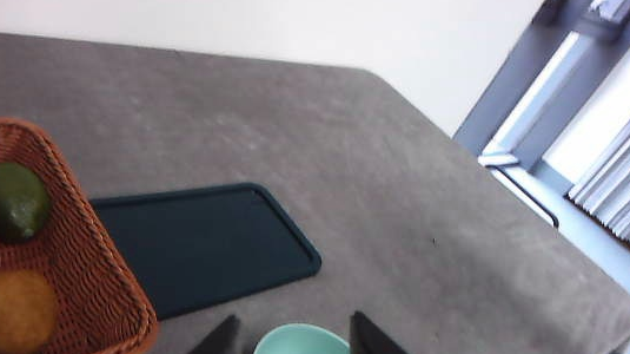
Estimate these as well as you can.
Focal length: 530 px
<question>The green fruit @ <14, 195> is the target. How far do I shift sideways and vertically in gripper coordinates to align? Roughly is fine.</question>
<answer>Left: 243 mm, down: 86 mm.</answer>
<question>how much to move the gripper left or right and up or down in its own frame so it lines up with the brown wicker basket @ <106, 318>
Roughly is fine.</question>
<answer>Left: 157 mm, down: 172 mm.</answer>
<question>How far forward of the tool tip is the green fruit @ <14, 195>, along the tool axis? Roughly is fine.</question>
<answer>Around 328 mm.</answer>
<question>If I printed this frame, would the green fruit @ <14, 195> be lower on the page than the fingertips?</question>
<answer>No.</answer>
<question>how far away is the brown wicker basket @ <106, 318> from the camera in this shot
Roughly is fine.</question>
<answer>Around 438 mm.</answer>
